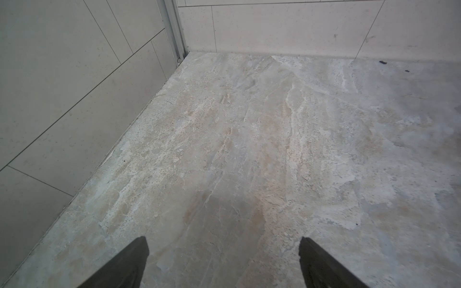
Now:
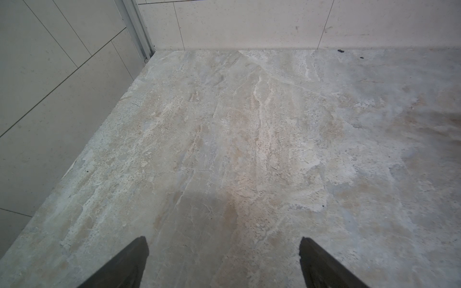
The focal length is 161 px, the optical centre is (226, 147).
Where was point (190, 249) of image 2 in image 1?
[217, 248]
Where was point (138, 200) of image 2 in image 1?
[170, 193]
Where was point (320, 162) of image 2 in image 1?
[355, 178]
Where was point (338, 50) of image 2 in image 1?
[379, 61]
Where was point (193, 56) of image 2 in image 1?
[225, 58]
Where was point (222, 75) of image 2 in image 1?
[254, 80]
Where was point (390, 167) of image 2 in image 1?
[436, 193]
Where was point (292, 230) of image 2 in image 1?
[322, 244]
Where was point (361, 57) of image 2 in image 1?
[407, 71]
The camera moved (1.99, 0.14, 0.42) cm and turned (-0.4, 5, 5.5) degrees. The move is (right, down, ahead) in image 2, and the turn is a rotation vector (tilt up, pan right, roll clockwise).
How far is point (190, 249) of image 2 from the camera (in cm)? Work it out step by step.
Same point in image 1: (217, 248)
Lens distortion: small, but non-square pixels can throw off triangulation
Estimated depth ≈ 14.8 cm
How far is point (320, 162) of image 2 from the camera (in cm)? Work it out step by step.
Same point in image 1: (355, 178)
Lens distortion: small
Without the rotation = (355, 178) rotated by (0.4, -5, -5.5) degrees = (335, 164)
Disparity in x = 335 - 320 = 15 px
Pixels from centre = 335 - 226 = 109 px
Depth = (focal length · move right - pixels from centre · move ahead) / disparity = (161 · 1.99 - 109 · 0.42) / 15 = (320.39 - 45.78) / 15 = 274.61 / 15 = 18.3 cm
